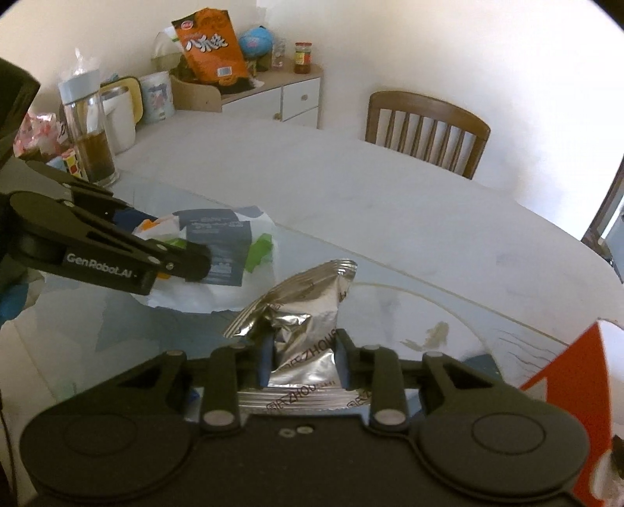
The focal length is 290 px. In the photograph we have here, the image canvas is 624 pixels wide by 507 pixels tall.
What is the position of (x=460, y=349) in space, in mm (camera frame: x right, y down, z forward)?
(138, 73, 225)

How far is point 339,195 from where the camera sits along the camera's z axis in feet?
1.240

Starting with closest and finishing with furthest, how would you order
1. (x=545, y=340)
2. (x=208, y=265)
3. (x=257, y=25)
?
(x=208, y=265), (x=545, y=340), (x=257, y=25)

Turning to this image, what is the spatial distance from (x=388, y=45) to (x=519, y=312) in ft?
3.382

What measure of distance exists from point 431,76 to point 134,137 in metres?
0.975

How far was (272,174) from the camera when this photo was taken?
408 millimetres

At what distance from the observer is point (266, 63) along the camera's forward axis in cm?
100.5

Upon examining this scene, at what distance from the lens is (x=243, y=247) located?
7.66 inches

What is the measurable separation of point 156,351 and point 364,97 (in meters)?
1.141

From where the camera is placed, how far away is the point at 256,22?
0.915 meters

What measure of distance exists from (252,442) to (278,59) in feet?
4.335

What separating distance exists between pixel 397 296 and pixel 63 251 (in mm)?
258

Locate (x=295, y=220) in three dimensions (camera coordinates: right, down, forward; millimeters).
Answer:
(-11, -54, 335)

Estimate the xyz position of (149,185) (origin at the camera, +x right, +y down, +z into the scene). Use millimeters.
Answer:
(-237, -124, 385)

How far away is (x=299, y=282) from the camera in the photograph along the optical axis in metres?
0.159

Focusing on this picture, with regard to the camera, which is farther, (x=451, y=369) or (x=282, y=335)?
(x=282, y=335)

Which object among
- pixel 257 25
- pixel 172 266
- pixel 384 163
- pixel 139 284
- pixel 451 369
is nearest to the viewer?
pixel 451 369

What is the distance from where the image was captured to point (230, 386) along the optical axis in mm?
70

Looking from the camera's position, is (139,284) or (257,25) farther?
(257,25)

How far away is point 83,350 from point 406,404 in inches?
10.52

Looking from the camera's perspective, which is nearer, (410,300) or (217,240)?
(217,240)

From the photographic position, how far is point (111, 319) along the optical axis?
0.740ft

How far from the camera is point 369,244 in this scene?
0.313 metres
